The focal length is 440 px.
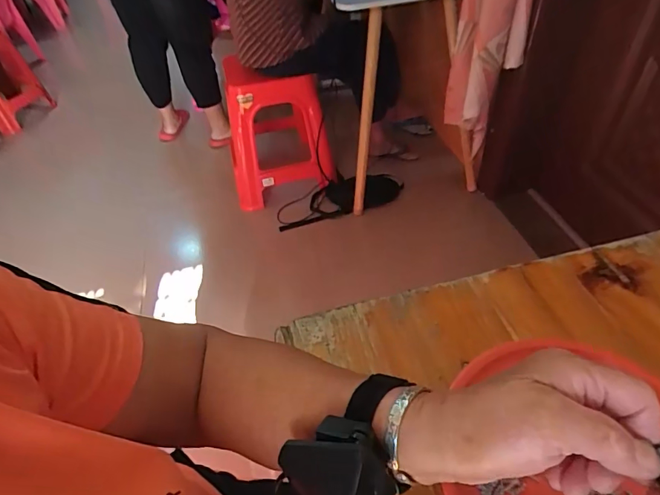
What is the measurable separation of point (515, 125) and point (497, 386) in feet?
4.882

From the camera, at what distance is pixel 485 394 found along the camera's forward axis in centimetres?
22.7

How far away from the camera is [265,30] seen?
1.323m

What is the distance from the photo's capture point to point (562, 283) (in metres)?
0.435

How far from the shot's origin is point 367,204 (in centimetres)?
178.0

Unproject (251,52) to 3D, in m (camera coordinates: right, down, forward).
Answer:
(-0.252, -0.624, 1.402)

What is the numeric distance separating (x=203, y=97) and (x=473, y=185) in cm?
117.8

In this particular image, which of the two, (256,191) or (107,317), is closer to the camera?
(107,317)

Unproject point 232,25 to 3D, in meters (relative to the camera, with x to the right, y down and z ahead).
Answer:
(-0.310, -0.710, 1.400)

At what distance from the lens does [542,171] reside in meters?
1.581

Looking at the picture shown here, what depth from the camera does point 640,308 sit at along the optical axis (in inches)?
16.30

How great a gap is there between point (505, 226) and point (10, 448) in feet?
5.578

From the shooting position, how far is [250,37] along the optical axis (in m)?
1.368

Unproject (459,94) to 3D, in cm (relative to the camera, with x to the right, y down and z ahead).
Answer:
(42.7, -50.7, 144.9)

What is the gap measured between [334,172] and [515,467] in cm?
150.6

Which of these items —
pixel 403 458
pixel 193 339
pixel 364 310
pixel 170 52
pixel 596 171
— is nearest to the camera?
pixel 403 458

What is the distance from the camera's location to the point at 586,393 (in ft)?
0.724

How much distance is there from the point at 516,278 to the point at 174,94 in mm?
1865

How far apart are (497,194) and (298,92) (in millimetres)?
845

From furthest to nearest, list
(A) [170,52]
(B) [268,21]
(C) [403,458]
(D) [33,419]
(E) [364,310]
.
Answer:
1. (A) [170,52]
2. (B) [268,21]
3. (E) [364,310]
4. (C) [403,458]
5. (D) [33,419]

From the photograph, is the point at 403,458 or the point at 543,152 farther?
the point at 543,152

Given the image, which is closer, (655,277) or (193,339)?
(193,339)

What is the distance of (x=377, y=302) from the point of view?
43.4 cm
